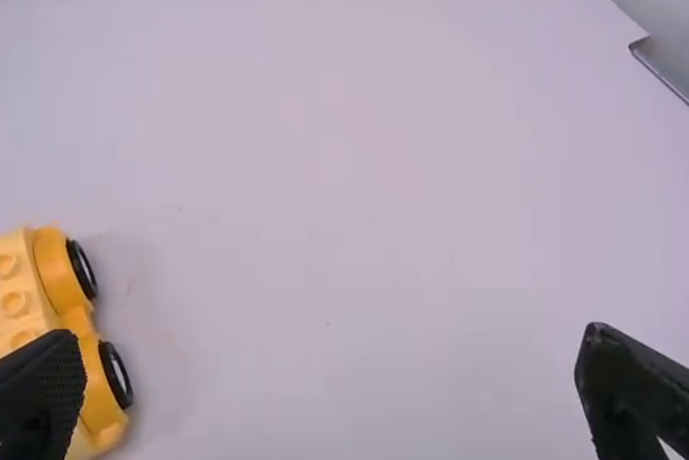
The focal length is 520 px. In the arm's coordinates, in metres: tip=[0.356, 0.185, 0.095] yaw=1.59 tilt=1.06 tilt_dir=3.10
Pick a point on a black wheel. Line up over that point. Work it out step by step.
Black wheel: at (111, 363)
Where the gripper would land: (293, 442)
Gap right in the image: about -0.070 m
Gap up in the image: about 0.022 m
Image right, in the arm's axes = (cos(yaw), sin(yaw)) = (cos(1.59), sin(1.59)) = (-0.019, 1.000)
Image up, in the arm's axes = (-sin(yaw), cos(yaw)) = (-1.000, -0.019)
Move = gap right * image right + gap up * image up = -0.070 * (-0.019, 1.000) + 0.022 * (-1.000, -0.019) = (-0.021, -0.070) m
Target = tip + move = (0.356, 0.185) + (-0.021, -0.070) = (0.335, 0.115) m
Length of the move = sqrt((-0.021)^2 + (-0.070)^2) = 0.073 m
Lined up before moving (within 0.02 m)? 0.073 >= 0.02, so no
